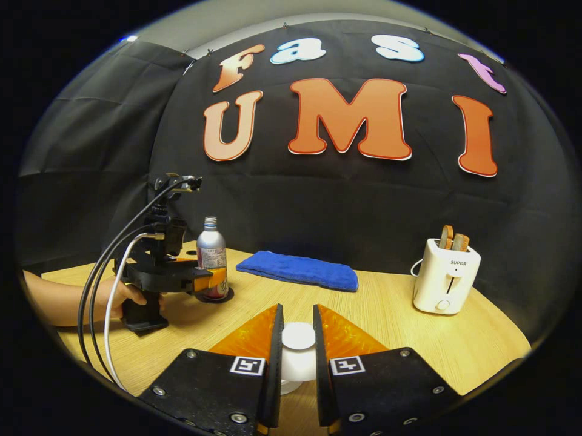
1. What's the distance from my viewpoint to the point at (431, 102)?
A: 13.9 in
B: 7.4 in
A: 13.9 in
2. What's the distance from my viewpoint to the point at (276, 187)?
A: 14.0 in
B: 25.2 in
B: 25.2 in
3. What's the distance from my viewpoint to the point at (261, 146)?
A: 24.9 in
B: 13.8 in
A: 24.9 in
4. What's the distance from my viewpoint to the point at (339, 84)?
A: 154.6 in
B: 76.5 in
C: 37.9 in
D: 18.8 in
D: 18.8 in
5. What's the distance from my viewpoint to the point at (396, 201)?
A: 19.4 in
B: 10.5 in
A: 19.4 in
